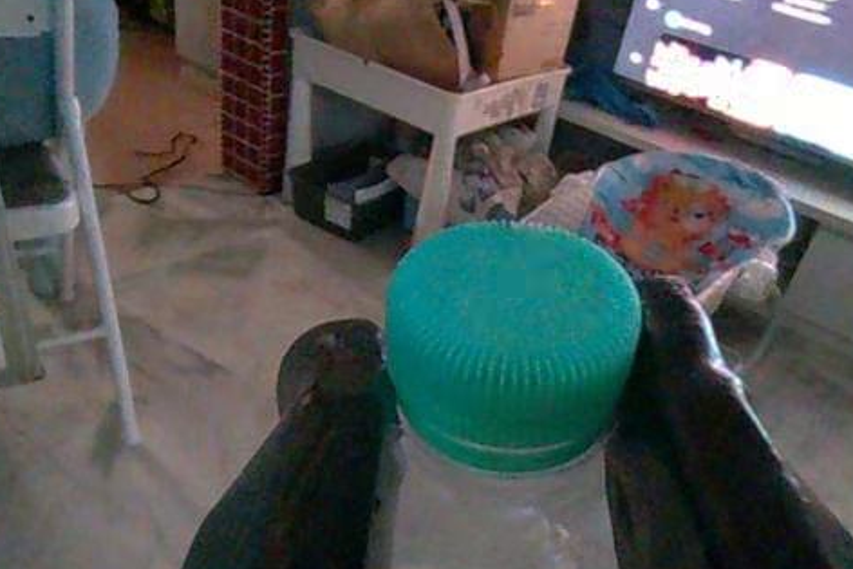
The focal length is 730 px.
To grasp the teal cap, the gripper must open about 2.6 cm.
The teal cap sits 7.8 cm from the camera.
